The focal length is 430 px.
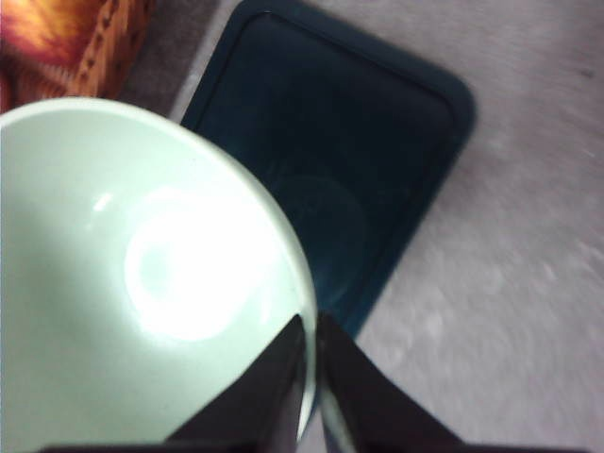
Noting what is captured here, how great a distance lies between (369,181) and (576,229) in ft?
0.383

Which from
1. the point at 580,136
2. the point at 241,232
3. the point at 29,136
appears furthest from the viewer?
the point at 580,136

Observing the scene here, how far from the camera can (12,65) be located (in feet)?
0.941

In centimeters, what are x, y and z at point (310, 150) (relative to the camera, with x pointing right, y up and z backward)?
(0.0, 4.5, -25.8)

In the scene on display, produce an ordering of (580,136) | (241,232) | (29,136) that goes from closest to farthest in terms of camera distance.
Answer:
(29,136) < (241,232) < (580,136)

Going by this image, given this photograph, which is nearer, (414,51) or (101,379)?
(101,379)

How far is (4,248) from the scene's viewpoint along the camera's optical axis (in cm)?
15.0

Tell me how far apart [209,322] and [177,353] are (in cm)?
1.8

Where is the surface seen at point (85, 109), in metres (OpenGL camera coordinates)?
(-0.062, 0.032, -0.119)

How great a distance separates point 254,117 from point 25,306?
0.158 meters

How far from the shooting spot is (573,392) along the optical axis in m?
0.242

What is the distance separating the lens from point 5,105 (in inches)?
11.31

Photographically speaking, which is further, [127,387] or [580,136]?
[580,136]

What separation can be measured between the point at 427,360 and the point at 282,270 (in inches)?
5.91

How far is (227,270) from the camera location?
165 millimetres

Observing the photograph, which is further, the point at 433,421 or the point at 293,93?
the point at 293,93

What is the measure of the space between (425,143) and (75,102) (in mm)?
183

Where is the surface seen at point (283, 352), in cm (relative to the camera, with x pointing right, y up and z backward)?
(-0.6, -2.9, -9.9)

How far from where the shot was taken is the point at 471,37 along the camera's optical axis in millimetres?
243

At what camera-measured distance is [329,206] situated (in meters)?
0.257

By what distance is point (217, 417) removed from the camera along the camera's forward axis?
7.3 cm

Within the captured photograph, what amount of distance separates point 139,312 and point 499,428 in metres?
0.212

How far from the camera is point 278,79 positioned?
10.20 inches
